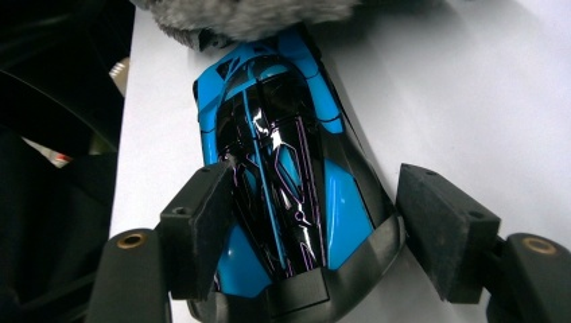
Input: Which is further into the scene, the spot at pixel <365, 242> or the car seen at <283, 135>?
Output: The car seen at <283, 135>
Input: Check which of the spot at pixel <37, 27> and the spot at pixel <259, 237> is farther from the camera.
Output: The spot at pixel <37, 27>
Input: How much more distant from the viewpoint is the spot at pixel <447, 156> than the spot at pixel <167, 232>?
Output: ~2.1 in
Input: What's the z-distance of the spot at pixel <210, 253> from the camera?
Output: ~2.8 in
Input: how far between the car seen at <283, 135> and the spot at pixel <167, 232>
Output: ~1.8 in
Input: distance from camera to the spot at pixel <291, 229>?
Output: ~3.1 in
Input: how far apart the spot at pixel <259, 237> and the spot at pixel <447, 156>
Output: ~3.2 in
